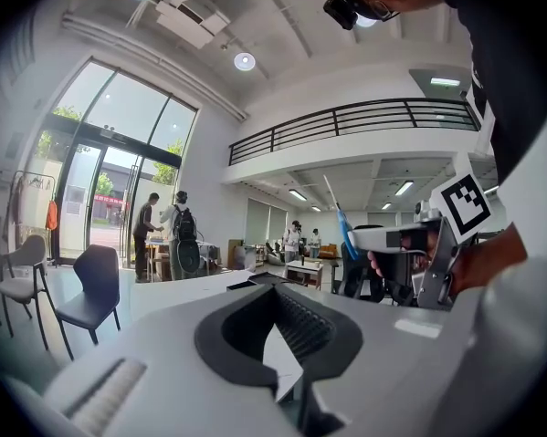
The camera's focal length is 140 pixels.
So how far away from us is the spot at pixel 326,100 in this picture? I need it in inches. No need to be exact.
101 in
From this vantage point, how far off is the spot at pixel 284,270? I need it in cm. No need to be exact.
474 cm
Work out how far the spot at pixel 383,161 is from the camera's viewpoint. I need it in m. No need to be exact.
2.48 m
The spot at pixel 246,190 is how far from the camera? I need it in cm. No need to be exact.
471 cm
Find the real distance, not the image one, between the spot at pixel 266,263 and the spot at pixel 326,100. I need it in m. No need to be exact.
5.78 m
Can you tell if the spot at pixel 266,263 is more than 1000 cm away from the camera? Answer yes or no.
No
